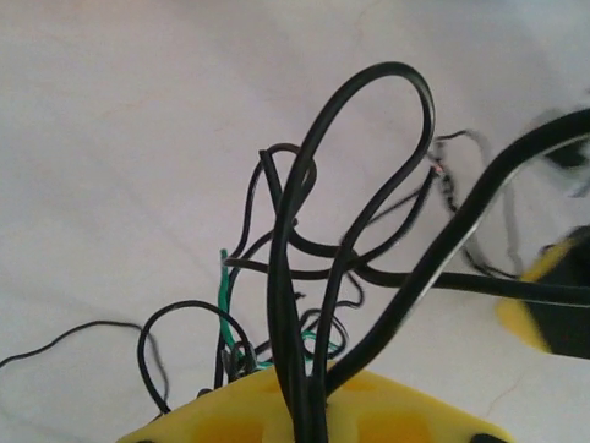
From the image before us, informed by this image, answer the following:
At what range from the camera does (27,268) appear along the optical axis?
0.738 ft

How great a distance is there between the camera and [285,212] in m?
0.085

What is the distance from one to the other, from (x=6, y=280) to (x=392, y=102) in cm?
26.2

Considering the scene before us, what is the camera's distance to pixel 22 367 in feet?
0.702

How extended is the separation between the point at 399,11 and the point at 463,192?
153 millimetres

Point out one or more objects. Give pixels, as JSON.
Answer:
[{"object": "green wire", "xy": [225, 324]}]

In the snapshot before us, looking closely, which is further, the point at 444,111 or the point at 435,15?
the point at 435,15

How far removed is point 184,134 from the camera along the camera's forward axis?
27.4cm

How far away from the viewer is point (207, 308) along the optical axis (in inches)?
9.90

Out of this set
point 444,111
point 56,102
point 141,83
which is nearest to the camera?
point 56,102

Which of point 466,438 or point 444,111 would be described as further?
point 444,111

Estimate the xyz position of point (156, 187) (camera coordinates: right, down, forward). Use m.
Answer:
(-0.074, -0.018, 0.259)

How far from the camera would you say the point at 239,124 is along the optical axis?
0.289m

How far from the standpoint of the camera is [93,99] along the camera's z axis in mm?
258

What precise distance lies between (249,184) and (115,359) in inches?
4.58

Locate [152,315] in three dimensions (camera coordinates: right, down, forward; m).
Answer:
(-0.071, 0.046, 0.241)

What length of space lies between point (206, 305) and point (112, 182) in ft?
0.262

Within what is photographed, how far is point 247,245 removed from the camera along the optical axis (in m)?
0.271
